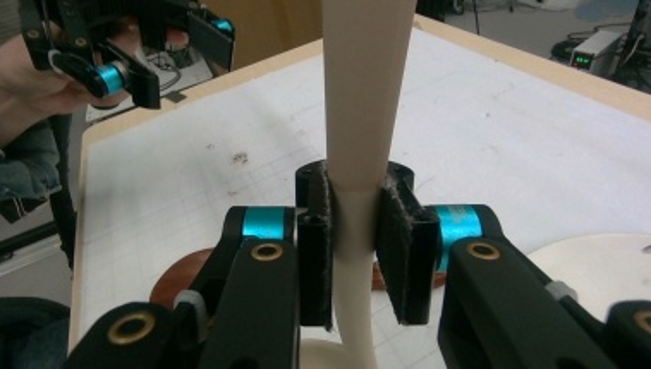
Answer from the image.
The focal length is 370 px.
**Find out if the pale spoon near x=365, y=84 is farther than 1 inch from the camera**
yes

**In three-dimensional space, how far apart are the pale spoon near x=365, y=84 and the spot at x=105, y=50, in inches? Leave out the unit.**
7.8

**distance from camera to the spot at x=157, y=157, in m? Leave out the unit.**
0.435

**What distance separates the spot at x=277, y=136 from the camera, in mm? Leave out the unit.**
424

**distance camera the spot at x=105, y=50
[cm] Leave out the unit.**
20.7

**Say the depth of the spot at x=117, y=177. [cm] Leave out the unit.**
41.7

